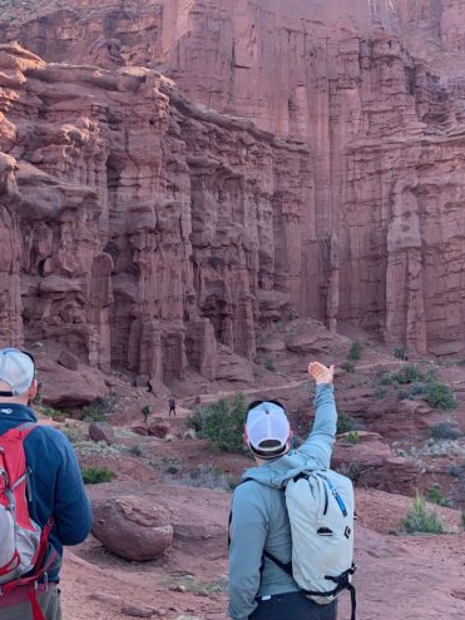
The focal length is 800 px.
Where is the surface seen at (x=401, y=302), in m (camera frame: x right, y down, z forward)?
(9.01, -0.43, 42.42)

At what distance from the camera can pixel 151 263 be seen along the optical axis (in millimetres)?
34080

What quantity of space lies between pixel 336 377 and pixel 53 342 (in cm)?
1082

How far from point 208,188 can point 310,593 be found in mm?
36123

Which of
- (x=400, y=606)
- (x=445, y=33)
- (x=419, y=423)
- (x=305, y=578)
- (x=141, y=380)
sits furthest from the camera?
(x=445, y=33)

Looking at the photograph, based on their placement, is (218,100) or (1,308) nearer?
(1,308)

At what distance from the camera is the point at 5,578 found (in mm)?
2803

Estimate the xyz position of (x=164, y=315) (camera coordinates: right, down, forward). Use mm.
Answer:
(-2882, 187, 34246)

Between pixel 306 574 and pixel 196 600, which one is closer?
pixel 306 574

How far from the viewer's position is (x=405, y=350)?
40794 mm

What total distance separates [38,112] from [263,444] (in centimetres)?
3135

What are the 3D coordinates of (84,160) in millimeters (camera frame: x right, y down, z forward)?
(-6048, -6128, 32658)

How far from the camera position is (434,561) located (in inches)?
375

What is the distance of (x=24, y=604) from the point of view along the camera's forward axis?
291 centimetres

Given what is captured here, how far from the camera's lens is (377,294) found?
4402cm

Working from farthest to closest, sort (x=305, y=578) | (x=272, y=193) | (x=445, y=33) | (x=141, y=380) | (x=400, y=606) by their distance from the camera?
1. (x=445, y=33)
2. (x=272, y=193)
3. (x=141, y=380)
4. (x=400, y=606)
5. (x=305, y=578)

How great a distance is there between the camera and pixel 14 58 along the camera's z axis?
32.6m

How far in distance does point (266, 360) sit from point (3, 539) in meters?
35.6

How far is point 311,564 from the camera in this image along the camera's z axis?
328cm

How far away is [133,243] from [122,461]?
57.4 feet

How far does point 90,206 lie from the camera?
31.6 m

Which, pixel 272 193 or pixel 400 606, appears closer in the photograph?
pixel 400 606

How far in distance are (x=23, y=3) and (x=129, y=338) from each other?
38322mm
